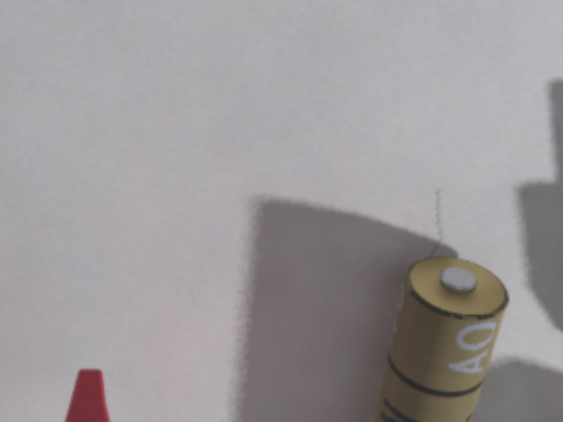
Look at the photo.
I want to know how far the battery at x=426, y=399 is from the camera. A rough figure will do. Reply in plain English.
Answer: The image puts the battery at x=426, y=399 at a depth of 115 millimeters.
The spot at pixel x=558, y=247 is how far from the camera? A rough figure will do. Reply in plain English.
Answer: The scene depth at the spot at pixel x=558, y=247 is 119 millimeters.
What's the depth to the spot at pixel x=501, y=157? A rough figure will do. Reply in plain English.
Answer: The estimated depth of the spot at pixel x=501, y=157 from the camera is 111 millimeters.
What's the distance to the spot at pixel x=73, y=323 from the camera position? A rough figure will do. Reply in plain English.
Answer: The spot at pixel x=73, y=323 sits 124 millimeters from the camera.
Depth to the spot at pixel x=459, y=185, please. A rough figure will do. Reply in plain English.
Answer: Seen from the camera, the spot at pixel x=459, y=185 lies at a depth of 113 millimeters.
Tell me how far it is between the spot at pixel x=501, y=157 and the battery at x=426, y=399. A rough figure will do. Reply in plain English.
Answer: The battery at x=426, y=399 lies at a distance from the spot at pixel x=501, y=157 of about 35 millimeters.
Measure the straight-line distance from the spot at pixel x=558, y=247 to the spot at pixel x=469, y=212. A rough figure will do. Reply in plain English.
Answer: The segment joining the spot at pixel x=558, y=247 and the spot at pixel x=469, y=212 has a length of 15 millimeters.
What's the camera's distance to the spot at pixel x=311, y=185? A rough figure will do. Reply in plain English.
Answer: From the viewpoint of this photo, the spot at pixel x=311, y=185 is 112 millimeters away.
